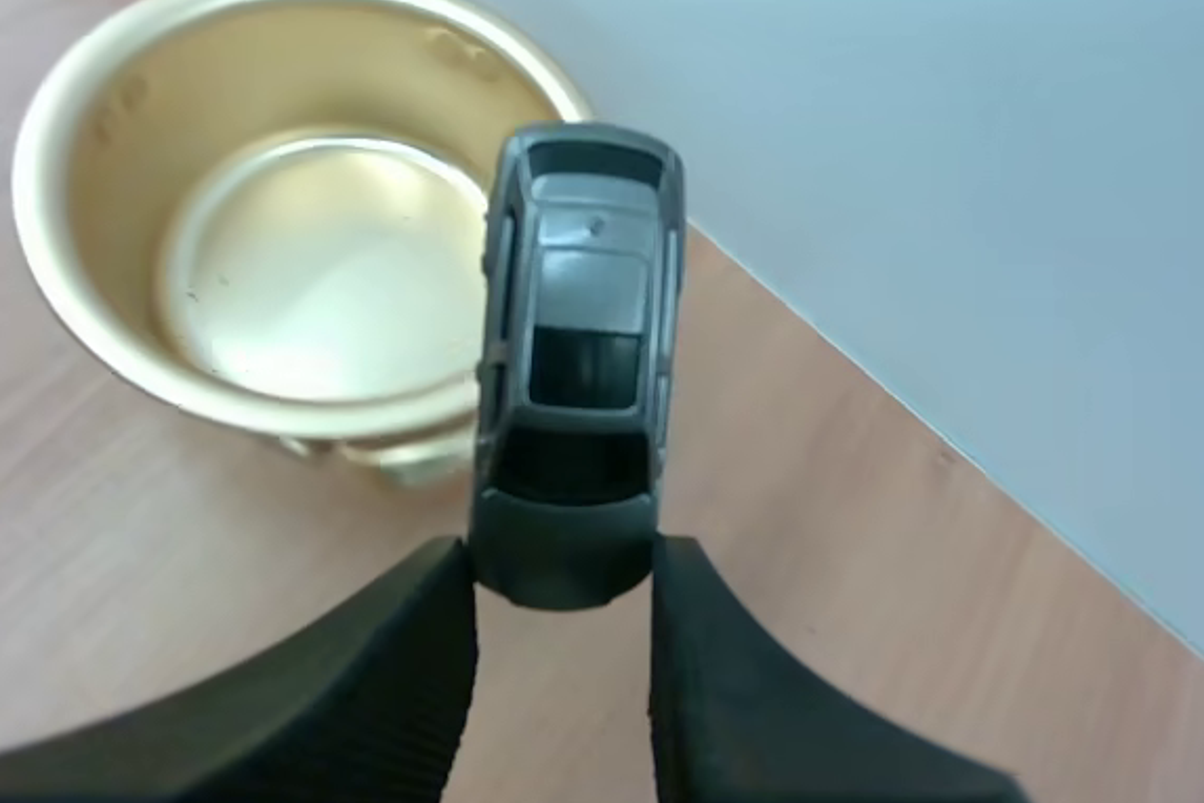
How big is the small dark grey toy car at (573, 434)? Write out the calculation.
Physical size ≈ 6.6 cm
Opposite edges: (564, 606), (591, 123)
Size in pixels = √((591 - 564)² + (606 - 123)²) = 484 px
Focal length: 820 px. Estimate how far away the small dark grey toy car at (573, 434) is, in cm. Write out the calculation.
Depth = focal length × physical size / size in pixels = 820 × 6.6 / 484 = 11.2 cm
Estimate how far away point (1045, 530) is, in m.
0.34
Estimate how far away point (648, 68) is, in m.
0.31
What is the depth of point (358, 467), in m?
0.27
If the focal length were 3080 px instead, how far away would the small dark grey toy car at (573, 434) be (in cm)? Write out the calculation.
Depth = focal length × physical size / size in pixels = 3080 × 6.6 / 484 = 42.0 cm
